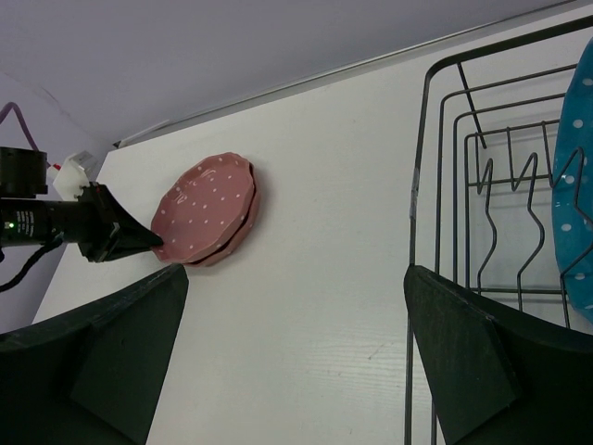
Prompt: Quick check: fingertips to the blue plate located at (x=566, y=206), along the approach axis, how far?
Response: 11.9 centimeters

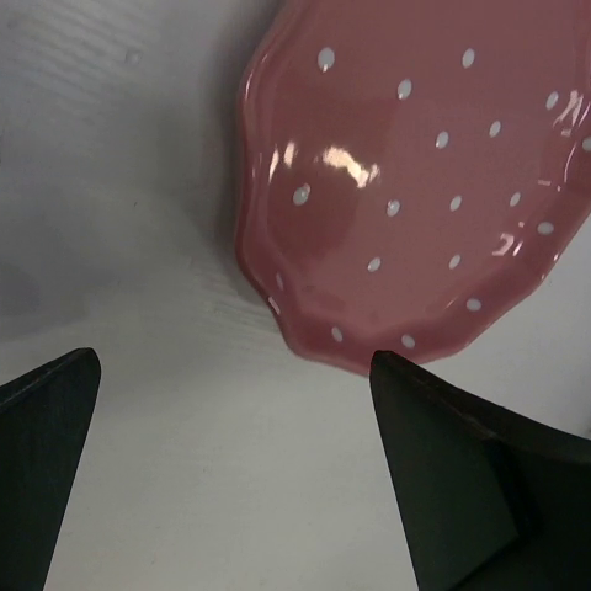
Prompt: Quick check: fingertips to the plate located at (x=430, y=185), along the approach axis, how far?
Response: 7.5 centimeters

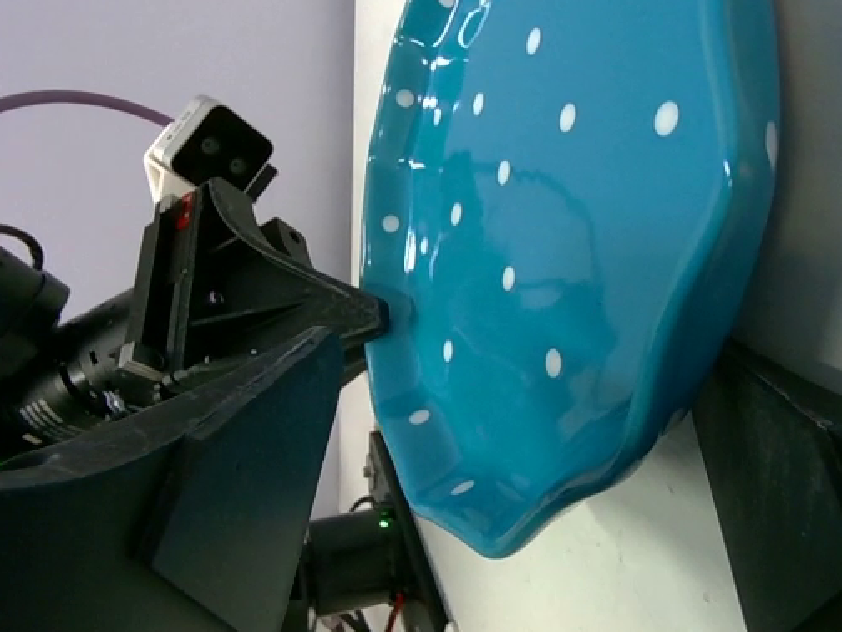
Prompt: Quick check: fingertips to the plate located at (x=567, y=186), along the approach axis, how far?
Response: 4.5 centimeters

